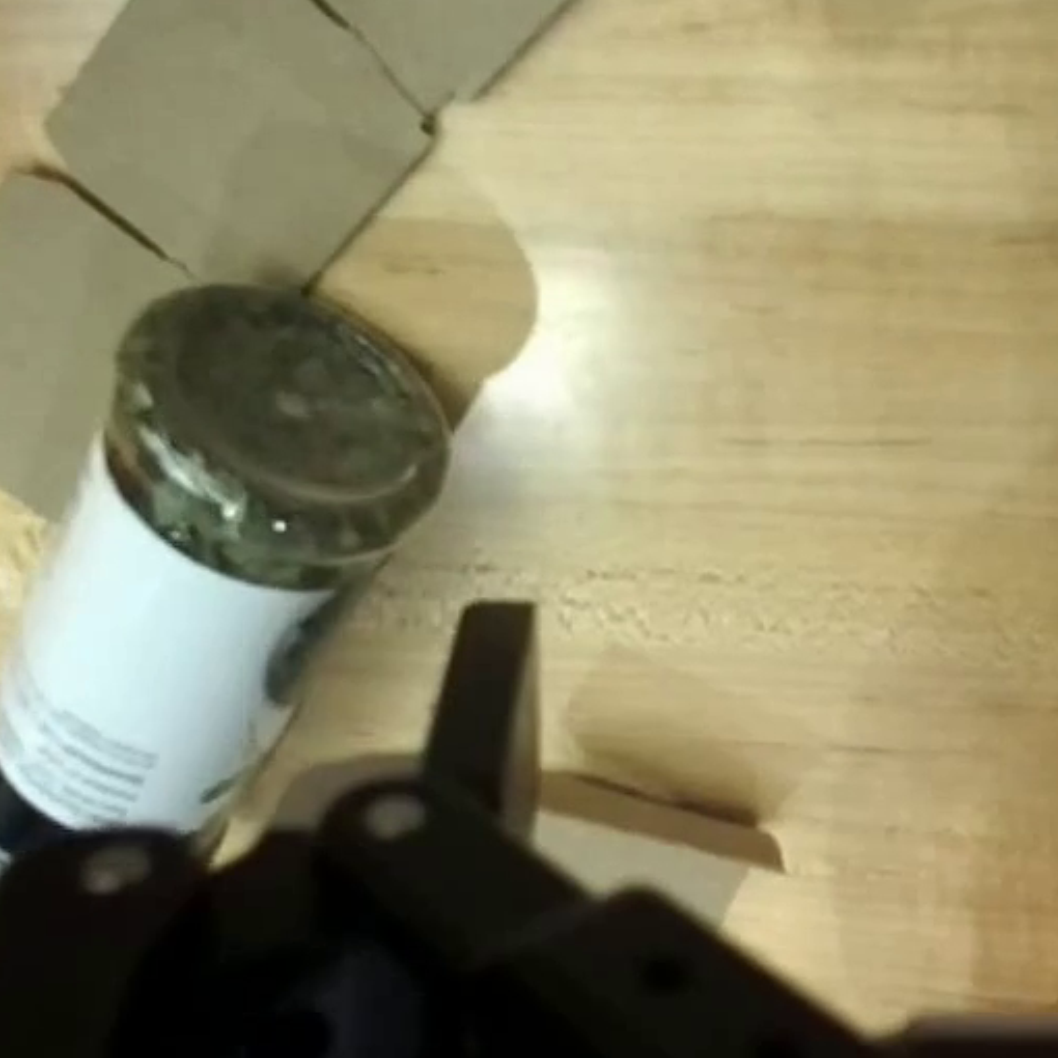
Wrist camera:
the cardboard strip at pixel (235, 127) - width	4 centimetres.
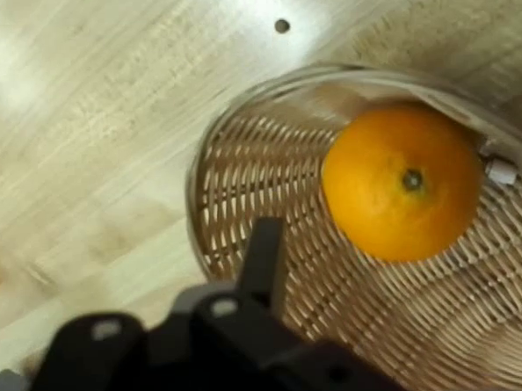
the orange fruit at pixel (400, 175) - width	5 centimetres.
